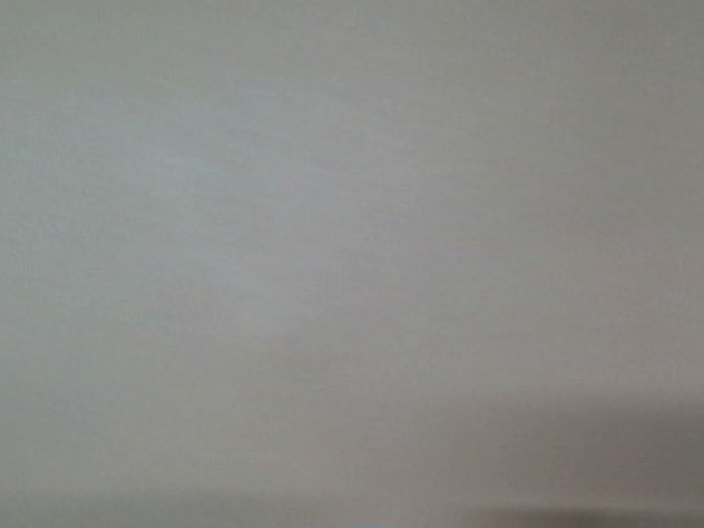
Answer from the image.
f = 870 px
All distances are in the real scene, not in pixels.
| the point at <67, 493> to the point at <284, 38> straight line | 16.9cm. |
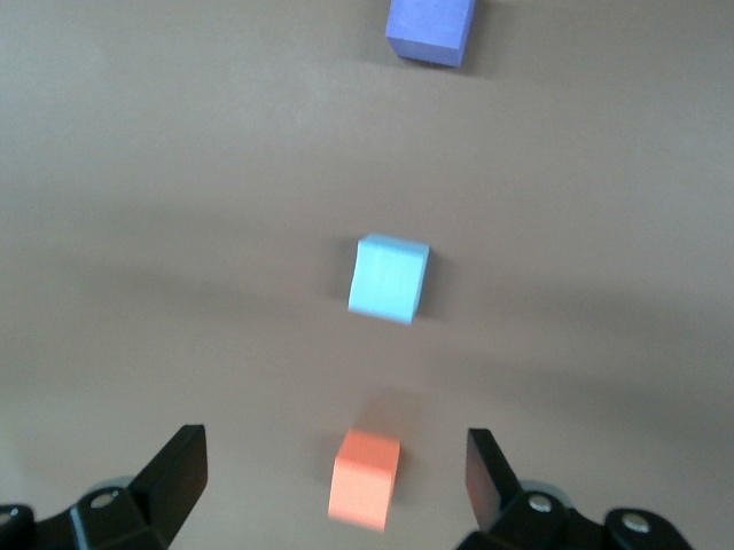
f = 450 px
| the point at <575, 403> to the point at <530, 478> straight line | 9.8cm. |
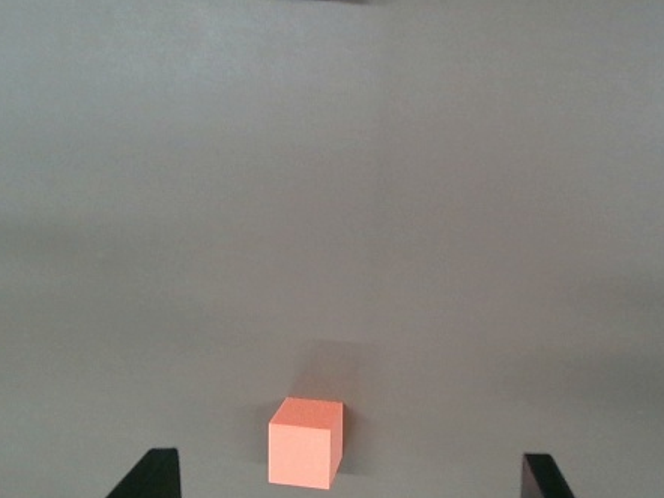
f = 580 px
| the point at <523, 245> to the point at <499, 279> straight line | 3.9cm. |
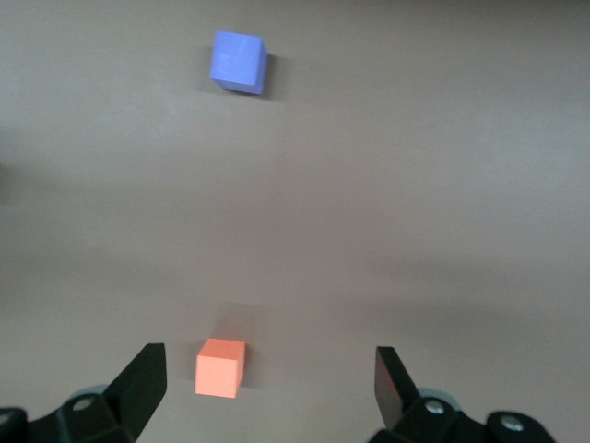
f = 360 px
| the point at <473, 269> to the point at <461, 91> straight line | 26.7cm. |
